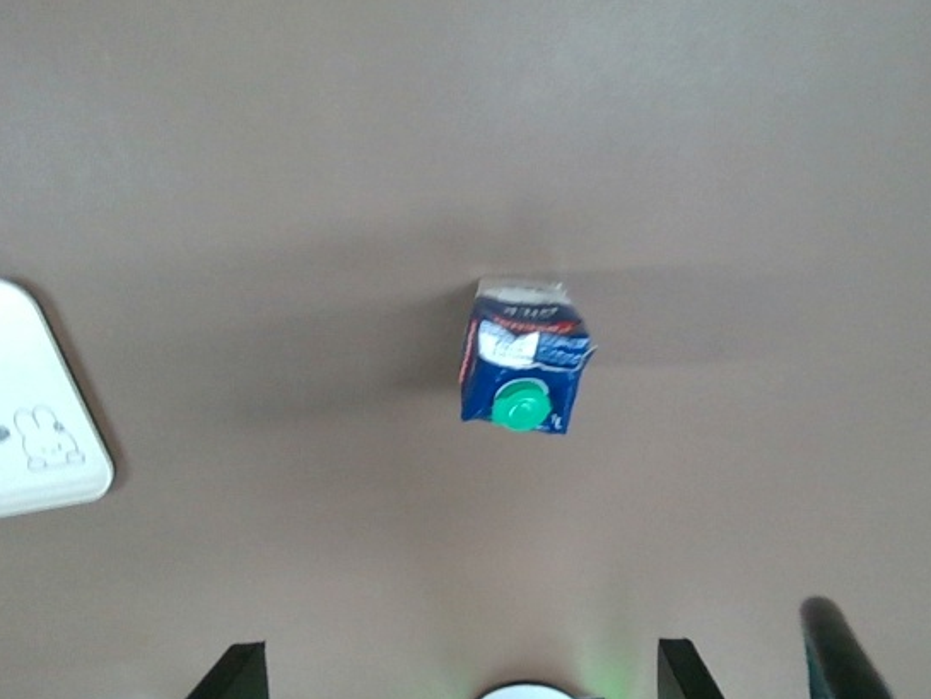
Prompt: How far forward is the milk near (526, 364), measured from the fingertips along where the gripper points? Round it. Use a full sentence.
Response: Ignoring sideways offset, the milk near (526, 364) is ahead of the fingertips along the gripper's axis by 0.22 meters.

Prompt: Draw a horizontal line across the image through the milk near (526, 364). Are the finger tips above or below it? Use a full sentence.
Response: The finger tips appear below the milk near (526, 364) in the image.

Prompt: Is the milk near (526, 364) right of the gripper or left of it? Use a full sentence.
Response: From the hand's current position, the milk near (526, 364) is to the right.

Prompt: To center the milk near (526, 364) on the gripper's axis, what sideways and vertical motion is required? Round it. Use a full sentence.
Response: To center the milk near (526, 364) on the tool axis, the gripper moves 0.02 meters right and 0.06 meters up.

